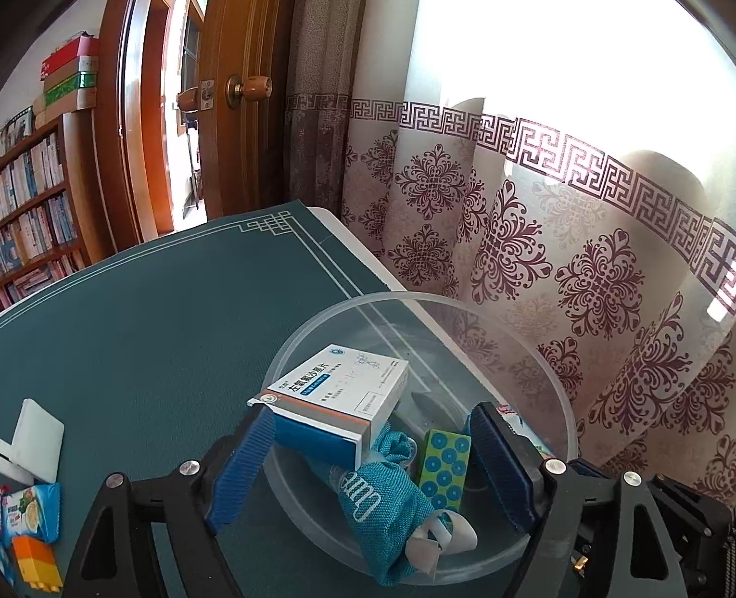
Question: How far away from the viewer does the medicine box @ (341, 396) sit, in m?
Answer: about 0.149m

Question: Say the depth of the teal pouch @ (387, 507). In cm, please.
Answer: about 9.5cm

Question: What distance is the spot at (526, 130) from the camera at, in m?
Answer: about 0.221m

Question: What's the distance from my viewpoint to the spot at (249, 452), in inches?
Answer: about 3.3in

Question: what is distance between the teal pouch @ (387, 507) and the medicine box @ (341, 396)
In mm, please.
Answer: about 65mm

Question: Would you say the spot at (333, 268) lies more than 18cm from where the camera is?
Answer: yes

